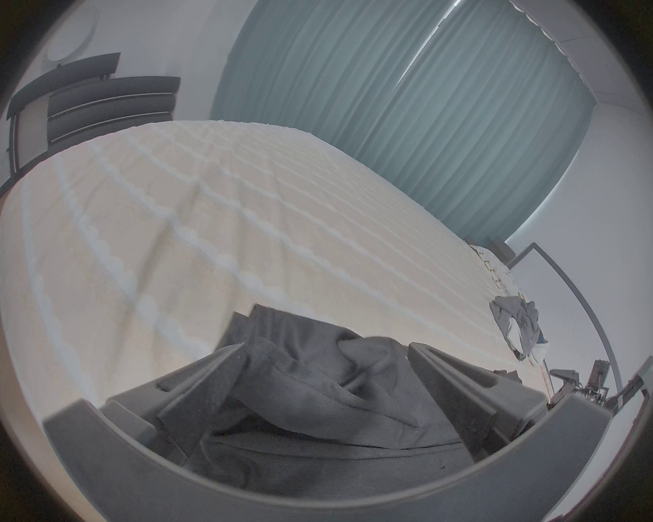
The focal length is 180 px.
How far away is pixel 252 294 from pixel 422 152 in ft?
5.191

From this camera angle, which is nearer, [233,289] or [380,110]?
[233,289]

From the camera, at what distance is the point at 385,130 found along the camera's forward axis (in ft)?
3.765

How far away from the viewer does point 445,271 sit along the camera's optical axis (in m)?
0.444

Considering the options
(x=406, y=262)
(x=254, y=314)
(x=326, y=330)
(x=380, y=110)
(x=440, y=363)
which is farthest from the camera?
(x=380, y=110)

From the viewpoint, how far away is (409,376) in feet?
0.509

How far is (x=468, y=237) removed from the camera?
1421 mm

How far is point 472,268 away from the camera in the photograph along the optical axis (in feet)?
2.264

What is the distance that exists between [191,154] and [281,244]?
270mm

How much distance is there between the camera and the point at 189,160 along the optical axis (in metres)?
0.234

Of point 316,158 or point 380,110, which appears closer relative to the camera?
point 316,158

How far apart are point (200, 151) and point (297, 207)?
23.9 cm

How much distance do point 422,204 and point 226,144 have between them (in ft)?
4.988

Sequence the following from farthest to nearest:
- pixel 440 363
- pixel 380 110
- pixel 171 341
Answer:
1. pixel 380 110
2. pixel 171 341
3. pixel 440 363

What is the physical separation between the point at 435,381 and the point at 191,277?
0.181 m

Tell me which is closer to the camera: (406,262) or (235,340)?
(235,340)

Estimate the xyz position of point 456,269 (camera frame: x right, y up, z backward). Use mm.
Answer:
(455, -27, -527)

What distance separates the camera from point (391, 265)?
30.0cm

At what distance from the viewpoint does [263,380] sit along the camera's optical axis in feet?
0.331

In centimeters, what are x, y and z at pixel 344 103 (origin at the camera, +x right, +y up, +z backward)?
(14.6, 125.7, -110.6)

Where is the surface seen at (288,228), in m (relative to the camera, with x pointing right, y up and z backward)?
(-0.050, 0.044, -0.233)

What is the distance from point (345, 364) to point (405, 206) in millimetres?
786

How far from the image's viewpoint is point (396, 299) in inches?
9.62
